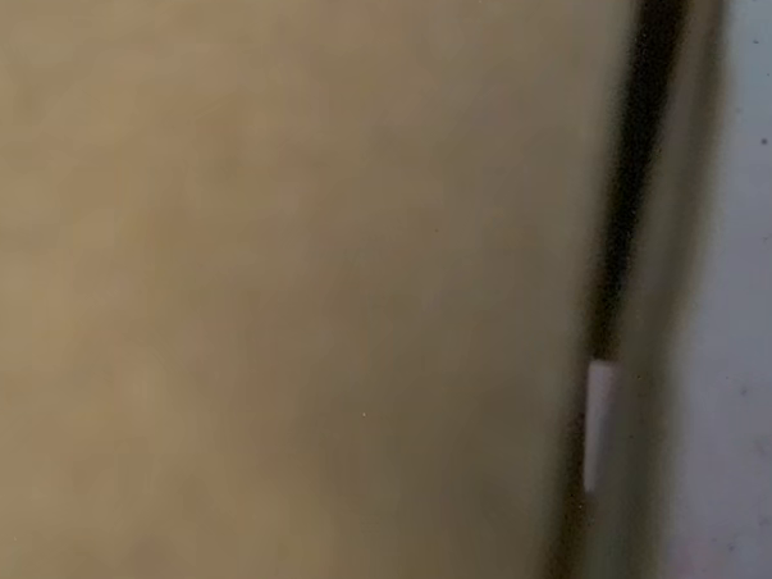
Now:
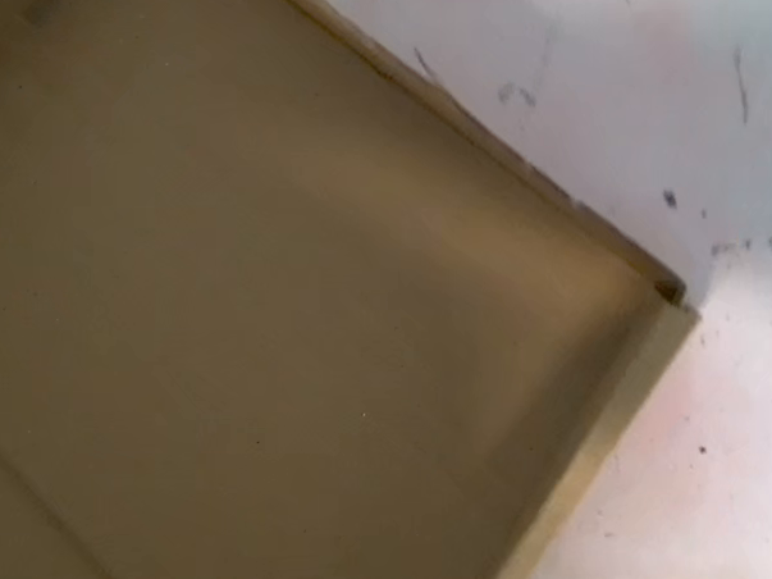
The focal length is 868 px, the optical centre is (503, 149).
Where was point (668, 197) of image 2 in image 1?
out of view
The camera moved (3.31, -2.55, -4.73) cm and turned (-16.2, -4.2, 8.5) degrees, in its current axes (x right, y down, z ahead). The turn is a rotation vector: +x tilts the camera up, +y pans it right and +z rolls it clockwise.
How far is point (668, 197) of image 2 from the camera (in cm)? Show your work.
In image 1: out of view, so can't triangulate
Depth by eye: about 20.9 cm
